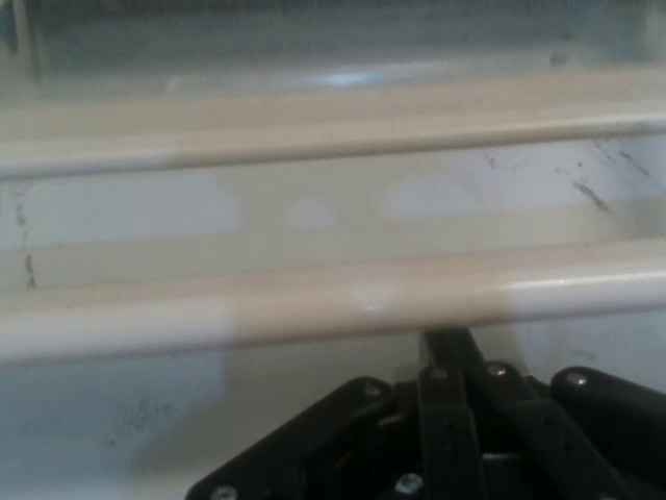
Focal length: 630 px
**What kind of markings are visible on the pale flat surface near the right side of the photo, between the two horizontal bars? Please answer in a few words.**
Dark scuffs or smudges

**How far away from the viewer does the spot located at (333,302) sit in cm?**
It's about 15.8 centimeters away.

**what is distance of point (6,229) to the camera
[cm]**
Approximately 31.4 centimeters.

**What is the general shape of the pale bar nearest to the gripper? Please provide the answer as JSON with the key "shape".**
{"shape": "long and straight with a rounded surface"}

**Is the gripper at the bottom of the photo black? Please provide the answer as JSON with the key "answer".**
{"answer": "yes"}

